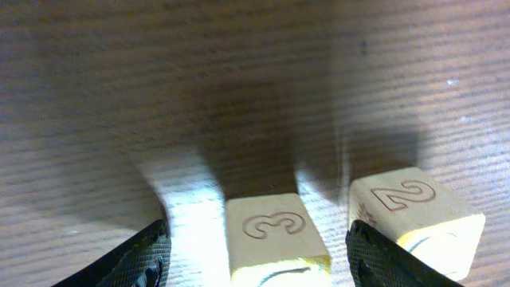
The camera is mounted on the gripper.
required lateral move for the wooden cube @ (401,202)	right
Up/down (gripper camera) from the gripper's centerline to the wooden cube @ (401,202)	up
